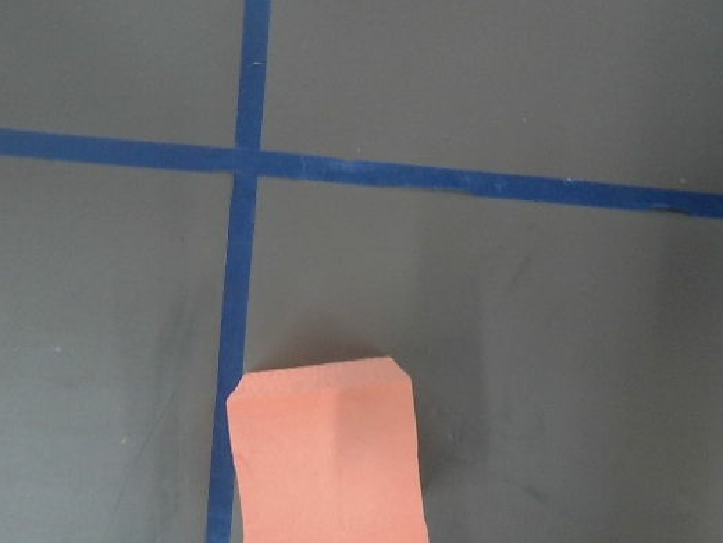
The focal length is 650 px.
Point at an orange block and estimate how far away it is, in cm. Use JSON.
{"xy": [323, 435], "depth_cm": 21.1}
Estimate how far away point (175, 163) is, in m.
0.251
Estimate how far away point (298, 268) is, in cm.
25.7
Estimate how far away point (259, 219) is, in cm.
25.5
